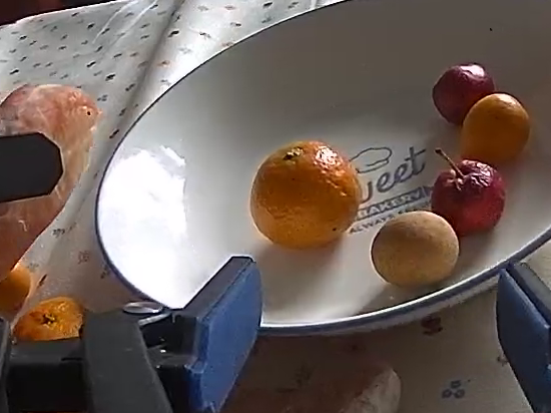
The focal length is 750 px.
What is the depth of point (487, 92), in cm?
29.7
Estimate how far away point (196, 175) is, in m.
0.306
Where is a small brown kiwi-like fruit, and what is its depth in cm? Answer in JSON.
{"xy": [417, 247], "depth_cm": 22.6}
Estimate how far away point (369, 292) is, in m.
0.240
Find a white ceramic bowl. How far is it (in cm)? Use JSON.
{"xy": [345, 74], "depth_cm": 34.5}
